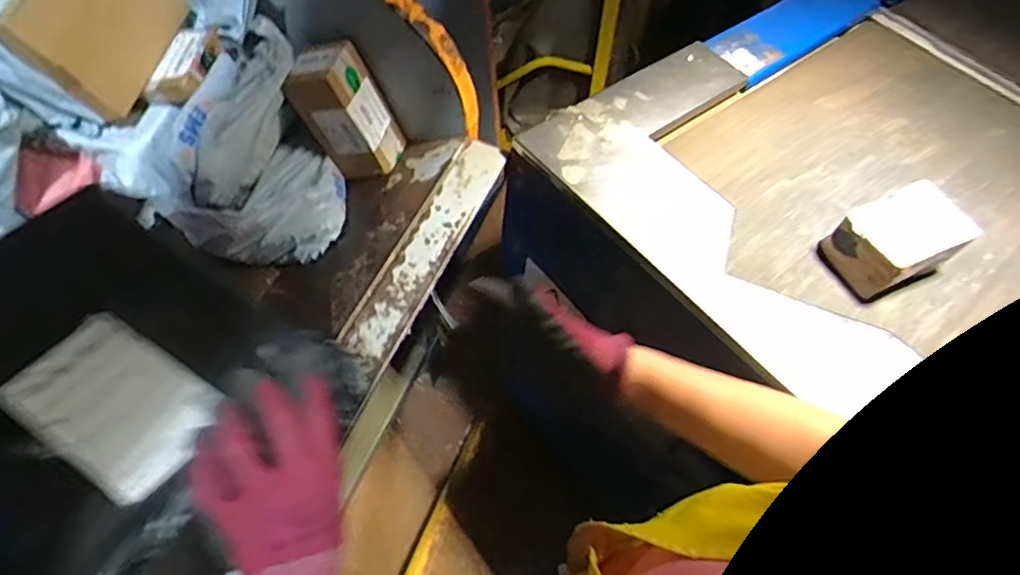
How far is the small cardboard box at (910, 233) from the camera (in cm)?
73.3
